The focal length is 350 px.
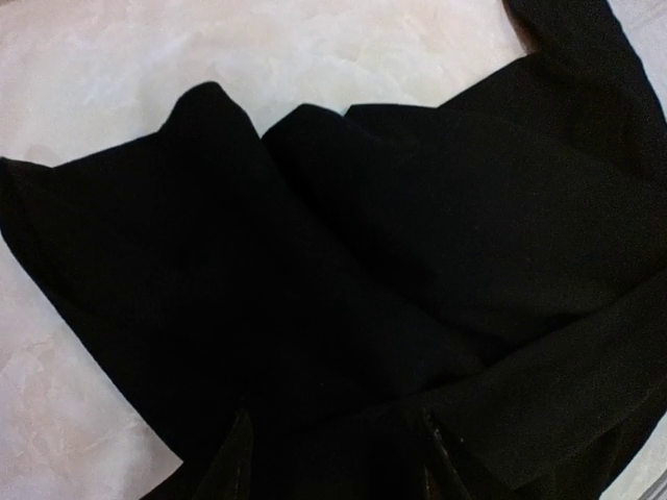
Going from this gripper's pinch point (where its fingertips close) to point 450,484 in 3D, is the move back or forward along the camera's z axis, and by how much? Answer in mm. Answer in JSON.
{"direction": "back", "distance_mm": 32}

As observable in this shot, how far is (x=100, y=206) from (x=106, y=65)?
0.212 ft

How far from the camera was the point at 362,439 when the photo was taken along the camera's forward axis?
0.105 meters

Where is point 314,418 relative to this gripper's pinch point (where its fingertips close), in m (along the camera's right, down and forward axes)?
(-0.006, 0.005, 0.015)

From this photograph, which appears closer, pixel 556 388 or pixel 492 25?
pixel 556 388

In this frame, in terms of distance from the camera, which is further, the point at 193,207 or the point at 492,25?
the point at 492,25

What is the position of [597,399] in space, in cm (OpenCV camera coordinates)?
(11.8, 6.8, 11.6)

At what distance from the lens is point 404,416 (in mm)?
105

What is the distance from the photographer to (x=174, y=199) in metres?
0.112

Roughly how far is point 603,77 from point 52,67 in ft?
1.002

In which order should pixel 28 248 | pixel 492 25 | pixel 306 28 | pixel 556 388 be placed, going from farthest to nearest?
pixel 492 25 > pixel 306 28 > pixel 556 388 > pixel 28 248

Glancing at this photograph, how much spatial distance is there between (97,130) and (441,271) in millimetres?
137

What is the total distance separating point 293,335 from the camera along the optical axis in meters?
0.110

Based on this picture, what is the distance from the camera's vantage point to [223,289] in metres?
0.109

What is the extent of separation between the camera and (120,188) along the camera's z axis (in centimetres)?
10.9

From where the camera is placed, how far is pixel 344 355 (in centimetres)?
10.7

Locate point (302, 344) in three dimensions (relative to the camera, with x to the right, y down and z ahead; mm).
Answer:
(-9, 32, 110)

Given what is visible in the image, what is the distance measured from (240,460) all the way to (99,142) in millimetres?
120

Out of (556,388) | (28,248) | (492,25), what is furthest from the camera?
(492,25)

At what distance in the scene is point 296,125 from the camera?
10.3cm

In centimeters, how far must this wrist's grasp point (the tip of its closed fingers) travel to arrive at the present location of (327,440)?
1.7

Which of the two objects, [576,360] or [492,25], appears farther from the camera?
[492,25]

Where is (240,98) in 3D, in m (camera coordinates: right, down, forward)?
(-0.035, -0.057, 0.128)

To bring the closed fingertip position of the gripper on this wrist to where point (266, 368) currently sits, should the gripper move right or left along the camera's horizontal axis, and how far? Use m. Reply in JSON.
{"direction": "left", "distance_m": 0.021}

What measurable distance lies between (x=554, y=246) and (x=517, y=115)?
72 millimetres

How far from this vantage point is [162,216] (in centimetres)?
11.1

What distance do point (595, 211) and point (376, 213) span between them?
0.128 m
